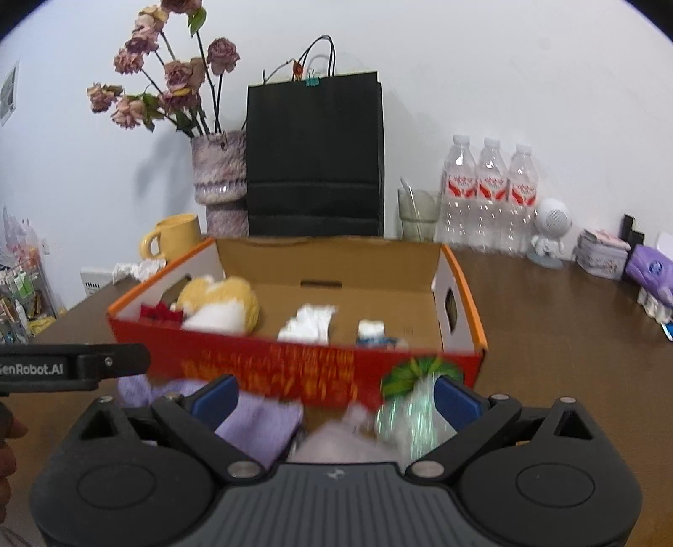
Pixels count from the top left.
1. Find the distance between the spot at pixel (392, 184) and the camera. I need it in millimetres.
606 millimetres
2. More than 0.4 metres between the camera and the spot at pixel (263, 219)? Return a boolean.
True
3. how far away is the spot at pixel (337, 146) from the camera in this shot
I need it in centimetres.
49.1 centimetres
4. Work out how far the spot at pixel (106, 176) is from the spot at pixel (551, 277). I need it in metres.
1.248 metres
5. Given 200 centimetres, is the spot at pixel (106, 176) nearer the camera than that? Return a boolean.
True
